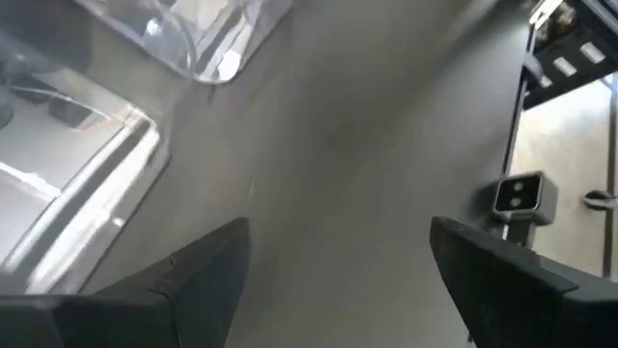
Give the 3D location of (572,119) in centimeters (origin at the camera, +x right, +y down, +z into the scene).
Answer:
(177.0, -38.9, 210.3)

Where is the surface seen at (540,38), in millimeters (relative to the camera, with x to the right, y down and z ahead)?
(445, -270, 603)

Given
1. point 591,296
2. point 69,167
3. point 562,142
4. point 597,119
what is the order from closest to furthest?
point 591,296, point 69,167, point 562,142, point 597,119

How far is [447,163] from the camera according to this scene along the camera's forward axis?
330mm

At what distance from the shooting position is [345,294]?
0.252m

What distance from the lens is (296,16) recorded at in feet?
0.978

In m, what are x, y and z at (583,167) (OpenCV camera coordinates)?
(1.764, -0.058, 2.007)

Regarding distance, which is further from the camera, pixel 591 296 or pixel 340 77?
pixel 340 77

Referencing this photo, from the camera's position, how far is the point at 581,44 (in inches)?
22.56

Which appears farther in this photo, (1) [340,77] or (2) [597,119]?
(2) [597,119]

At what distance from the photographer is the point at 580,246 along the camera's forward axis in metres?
1.779

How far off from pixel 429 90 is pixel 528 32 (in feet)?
0.839

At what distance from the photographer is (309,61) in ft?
0.957

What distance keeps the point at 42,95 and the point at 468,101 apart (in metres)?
0.400

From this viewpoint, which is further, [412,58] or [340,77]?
[412,58]

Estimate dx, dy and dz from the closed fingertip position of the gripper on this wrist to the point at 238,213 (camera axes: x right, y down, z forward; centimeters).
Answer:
(-6.5, 0.8, 12.5)

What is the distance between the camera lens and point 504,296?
74mm

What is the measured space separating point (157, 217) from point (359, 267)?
16.1 centimetres

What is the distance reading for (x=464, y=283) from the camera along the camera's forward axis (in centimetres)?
8.9

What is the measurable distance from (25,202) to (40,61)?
0.094 m

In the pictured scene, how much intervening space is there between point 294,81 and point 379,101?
0.299 feet

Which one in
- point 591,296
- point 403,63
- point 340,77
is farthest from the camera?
point 403,63

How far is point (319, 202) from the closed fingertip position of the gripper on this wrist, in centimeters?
15.3

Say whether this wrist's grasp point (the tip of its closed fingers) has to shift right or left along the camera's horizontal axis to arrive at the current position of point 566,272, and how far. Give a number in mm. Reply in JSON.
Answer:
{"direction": "right", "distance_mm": 47}

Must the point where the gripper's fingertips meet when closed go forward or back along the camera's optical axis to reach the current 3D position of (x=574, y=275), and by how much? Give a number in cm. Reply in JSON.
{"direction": "back", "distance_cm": 4.3}

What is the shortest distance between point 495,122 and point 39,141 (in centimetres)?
43.9

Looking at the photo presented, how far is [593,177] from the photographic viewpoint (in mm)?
2019
